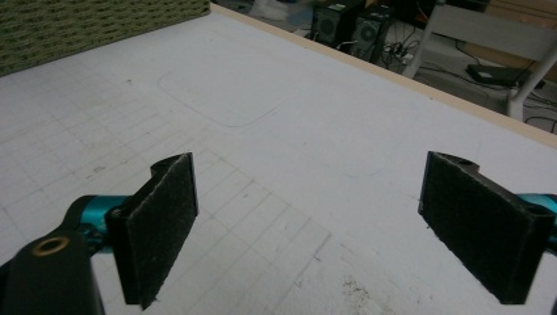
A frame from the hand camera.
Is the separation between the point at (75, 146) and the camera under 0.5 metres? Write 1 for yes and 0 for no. 1
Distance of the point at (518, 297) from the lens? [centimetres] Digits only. 6.7
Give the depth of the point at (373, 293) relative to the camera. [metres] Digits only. 0.187
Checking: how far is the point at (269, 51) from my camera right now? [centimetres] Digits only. 43.0
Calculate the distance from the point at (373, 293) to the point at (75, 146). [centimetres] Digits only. 27.6
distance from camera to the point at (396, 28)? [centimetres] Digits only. 236.1
